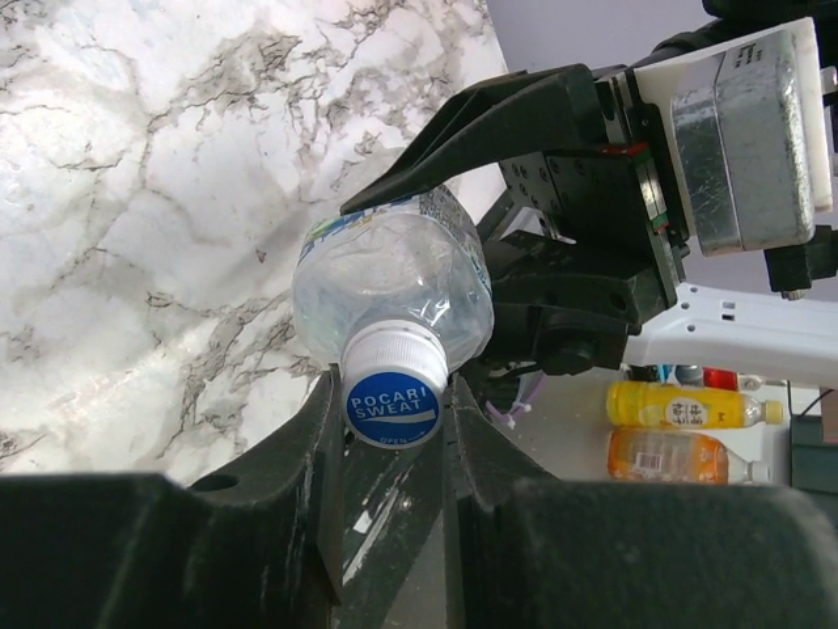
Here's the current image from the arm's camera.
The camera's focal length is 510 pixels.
- An arrow drawn on the photo from the cap at [394, 363] to the labelled bottle at [642, 405] points which way horizontally, left or right?
= right
- If the arm picks up objects in order from the right of the image to the left, which does it grab first, the labelled bottle at [642, 405] or the cap at [394, 363]?
= the labelled bottle
- If they were exactly equal in size, which would fill less of the frame: the cap at [394, 363] or the labelled bottle at [642, 405]?
= the labelled bottle
